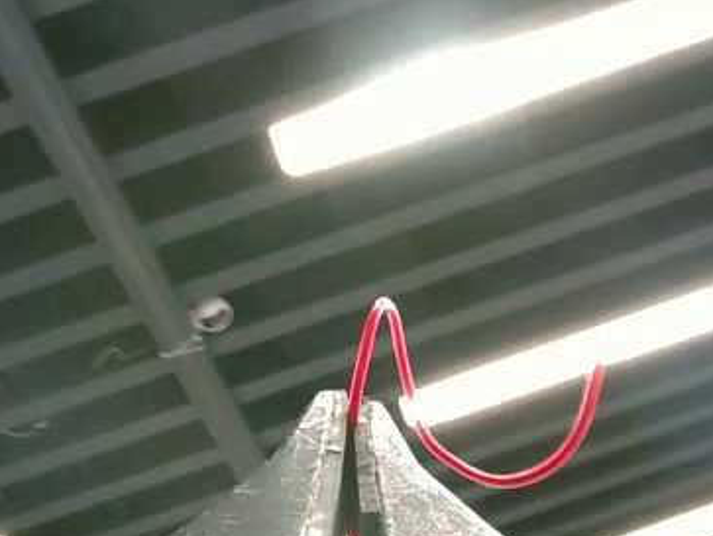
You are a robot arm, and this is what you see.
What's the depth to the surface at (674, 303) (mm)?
1908 mm

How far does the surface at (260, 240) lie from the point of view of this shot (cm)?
161.5 cm

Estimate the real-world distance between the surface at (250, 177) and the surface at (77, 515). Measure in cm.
101.9 cm

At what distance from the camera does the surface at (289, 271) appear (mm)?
1697 mm

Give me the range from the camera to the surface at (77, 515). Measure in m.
1.905 m

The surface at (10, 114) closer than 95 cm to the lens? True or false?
false

